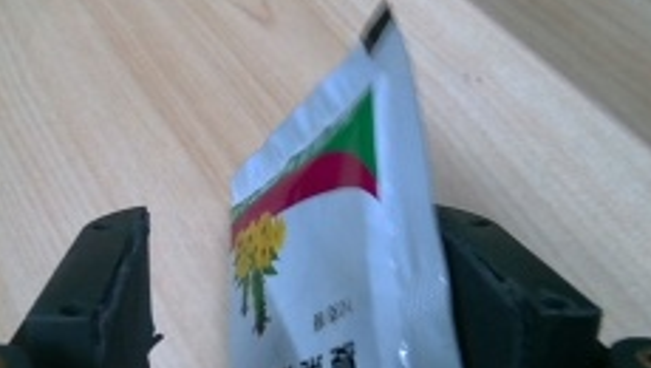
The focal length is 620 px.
What's the z-distance of the wooden table @ x=103, y=55 from the camera? Answer in millimeters. Answer: 188
What's the z-distance of pixel x=301, y=341 from the camera? Answer in millimeters. Answer: 116
What's the z-distance of pixel x=29, y=247 from the camera? Answer in millimeters. Answer: 159
What's the z-distance of pixel x=205, y=321 from the camera? Answer in millimeters. Answer: 145
What's the z-distance of pixel x=561, y=284 from the camera? Answer in millimeters. Answer: 78
What's the z-distance of pixel x=451, y=38 from the camera? Answer in millimeters. Answer: 172
Is it more than 100 millimetres from the camera to pixel x=287, y=100? Answer: Yes
